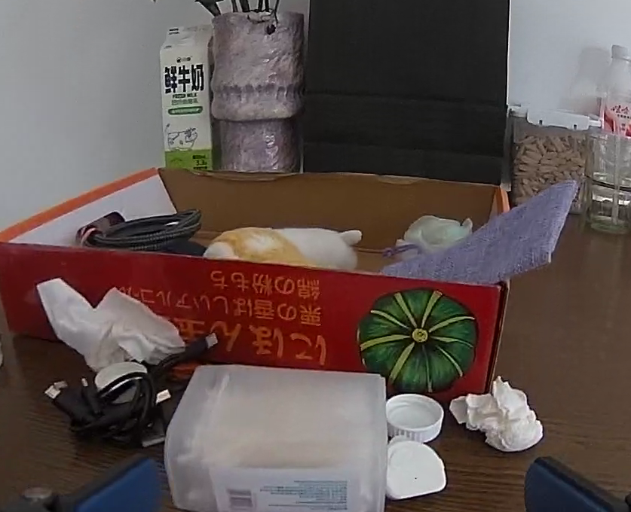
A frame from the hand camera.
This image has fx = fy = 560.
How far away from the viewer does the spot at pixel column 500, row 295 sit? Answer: 25.2 cm
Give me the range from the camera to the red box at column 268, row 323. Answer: 28.9 cm
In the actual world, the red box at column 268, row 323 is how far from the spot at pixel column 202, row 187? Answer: 27.7 cm
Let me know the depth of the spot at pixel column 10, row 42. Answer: 94.3 cm
